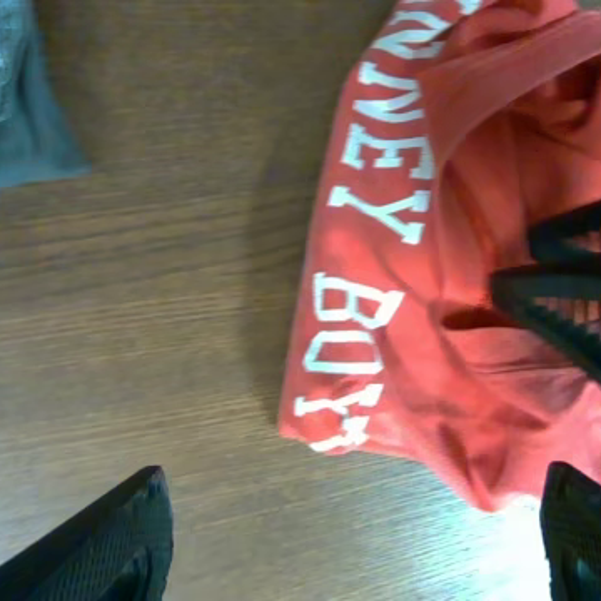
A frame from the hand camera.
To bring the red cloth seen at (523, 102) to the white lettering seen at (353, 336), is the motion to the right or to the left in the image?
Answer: Left.
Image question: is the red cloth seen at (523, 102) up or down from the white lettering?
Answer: Up.
